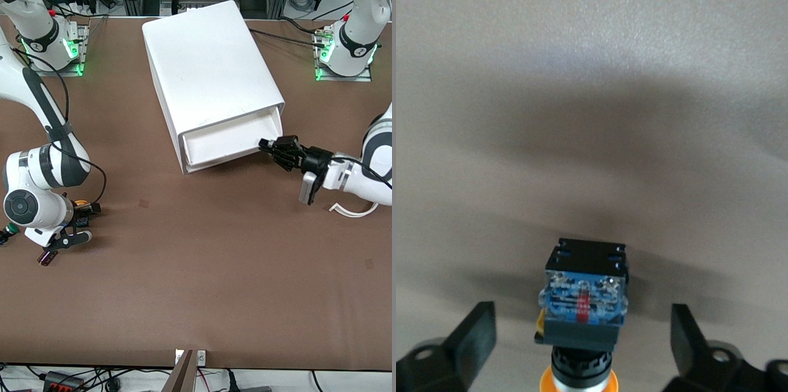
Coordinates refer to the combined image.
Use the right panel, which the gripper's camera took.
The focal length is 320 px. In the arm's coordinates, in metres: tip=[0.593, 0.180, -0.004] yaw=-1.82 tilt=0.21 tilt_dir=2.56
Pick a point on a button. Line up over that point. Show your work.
Button: at (584, 298)
Spot straight below the gripper: (586, 312)
Error right in the image ≈ 0.003 m
Error up in the image ≈ 0.029 m
Image right, in the arm's axes = (cos(yaw), sin(yaw)) = (cos(-1.82), sin(-1.82)) = (-0.247, -0.969)
Image up, in the arm's axes = (-sin(yaw), cos(yaw)) = (0.969, -0.247)
Move = error right · image right + error up · image up = 0.003 · (-0.247, -0.969) + 0.029 · (0.969, -0.247) = (0.027, -0.010) m
Goal = tip + move = (0.593, 0.180) + (0.027, -0.010) = (0.620, 0.170) m
Length of the move = √(0.027² + (-0.010)²) = 0.029 m
Already lined up (within 0.02 m)? 0.029 ≥ 0.02, so no
